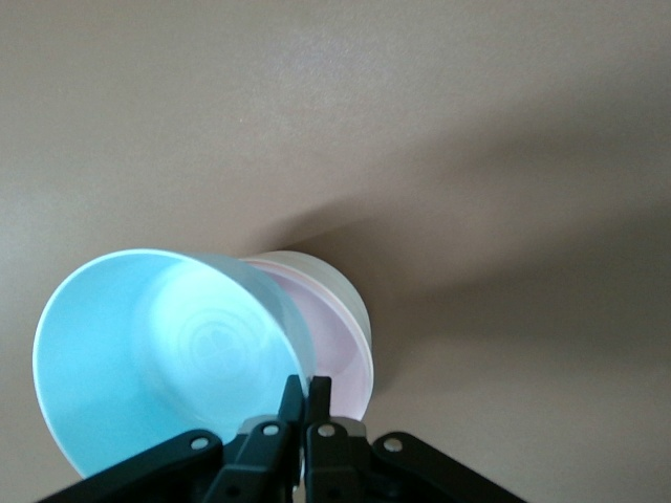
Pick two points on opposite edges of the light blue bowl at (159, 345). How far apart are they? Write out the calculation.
True span: about 10.8 cm
Opposite edges: (34, 380), (300, 315)
Apparent span = sqrt((300 - 34)^2 + (380 - 315)^2) = 274 px
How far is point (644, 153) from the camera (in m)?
0.182
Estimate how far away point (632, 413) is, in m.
0.222
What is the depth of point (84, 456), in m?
0.163
